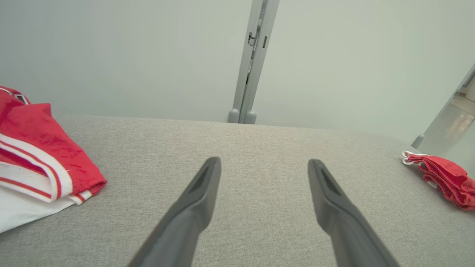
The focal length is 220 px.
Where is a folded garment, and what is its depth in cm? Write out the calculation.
Pixel: (455, 183)
Endpoints: (445, 198), (466, 171)
Size in the image = sqrt((466 - 445)^2 + (198 - 171)^2) = 34 px
Real size ≈ 6.1 cm
Depth = focal length * real size / size in the image = 220 * 6.1 / 34 = 39.5 cm
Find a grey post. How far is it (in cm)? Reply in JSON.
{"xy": [250, 57], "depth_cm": 72.2}
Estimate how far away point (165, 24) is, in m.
0.595
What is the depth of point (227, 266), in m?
0.215
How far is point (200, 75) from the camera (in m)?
0.706
